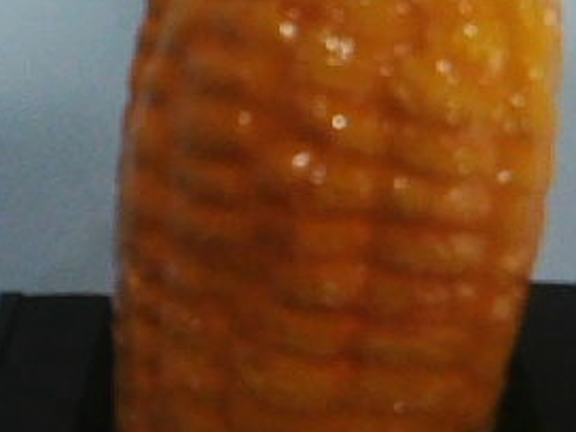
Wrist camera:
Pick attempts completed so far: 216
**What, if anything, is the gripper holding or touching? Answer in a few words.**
Can't tell from this view

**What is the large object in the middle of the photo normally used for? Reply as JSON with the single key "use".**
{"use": "eating as food"}

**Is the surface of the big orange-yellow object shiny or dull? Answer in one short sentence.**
Its surface is shiny, with small bright highlights.

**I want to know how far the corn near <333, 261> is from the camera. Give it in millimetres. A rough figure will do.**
89 millimeters

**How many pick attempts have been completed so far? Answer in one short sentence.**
So far, 216 pick attempts have been completed.

